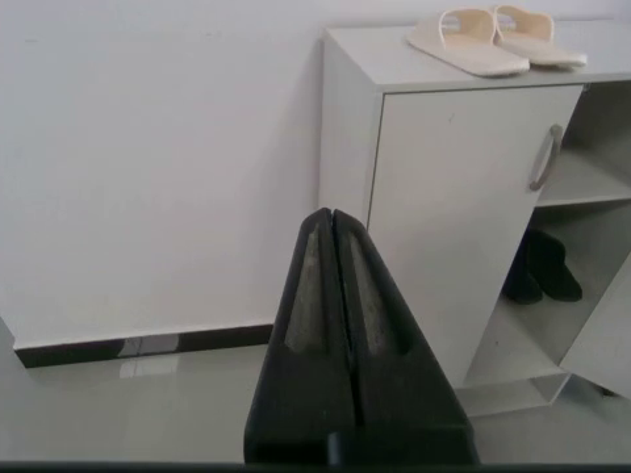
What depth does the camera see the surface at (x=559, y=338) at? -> 0.52 m
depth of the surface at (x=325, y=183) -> 0.44 m
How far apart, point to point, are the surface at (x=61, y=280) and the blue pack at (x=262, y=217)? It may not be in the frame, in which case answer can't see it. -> can't see it
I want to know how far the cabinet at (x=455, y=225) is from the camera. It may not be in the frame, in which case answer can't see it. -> 0.33 m
